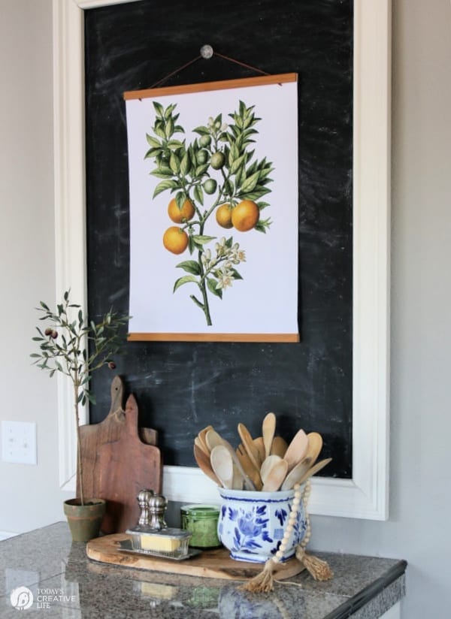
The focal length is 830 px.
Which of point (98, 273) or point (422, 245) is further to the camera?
point (98, 273)

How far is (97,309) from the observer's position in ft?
6.17

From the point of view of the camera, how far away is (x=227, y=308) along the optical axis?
5.68ft

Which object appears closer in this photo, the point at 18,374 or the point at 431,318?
the point at 431,318

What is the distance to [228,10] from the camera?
5.73 feet

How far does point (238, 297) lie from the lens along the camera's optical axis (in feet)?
5.65

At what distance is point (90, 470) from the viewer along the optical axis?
72.4 inches

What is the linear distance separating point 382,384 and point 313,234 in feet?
1.07

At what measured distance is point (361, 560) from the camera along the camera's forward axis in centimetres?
159

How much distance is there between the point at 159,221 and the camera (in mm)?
1809

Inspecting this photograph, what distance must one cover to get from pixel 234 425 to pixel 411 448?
365 millimetres

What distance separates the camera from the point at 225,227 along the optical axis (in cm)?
174

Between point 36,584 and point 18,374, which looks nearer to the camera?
point 36,584

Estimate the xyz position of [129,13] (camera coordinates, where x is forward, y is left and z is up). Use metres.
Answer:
(1.85, 0.21, 0.66)

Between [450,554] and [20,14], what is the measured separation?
156 cm

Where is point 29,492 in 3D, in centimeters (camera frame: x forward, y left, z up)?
(199, 47, -44)

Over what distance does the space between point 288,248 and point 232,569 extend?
0.63m

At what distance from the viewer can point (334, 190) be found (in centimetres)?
165

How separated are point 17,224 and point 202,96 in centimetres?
58

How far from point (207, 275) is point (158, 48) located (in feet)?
1.69

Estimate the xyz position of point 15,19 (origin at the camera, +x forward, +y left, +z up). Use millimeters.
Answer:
(2020, 510, 704)
